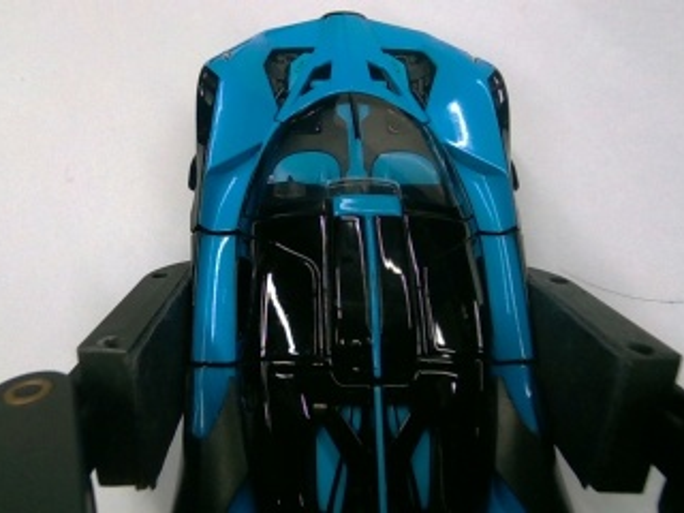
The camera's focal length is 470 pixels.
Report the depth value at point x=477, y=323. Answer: The camera is 8 cm from point x=477, y=323.
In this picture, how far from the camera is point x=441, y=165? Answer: Roughly 9 cm from the viewpoint.
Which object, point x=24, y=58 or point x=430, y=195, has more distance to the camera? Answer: point x=24, y=58
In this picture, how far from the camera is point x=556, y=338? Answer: About 8 cm.
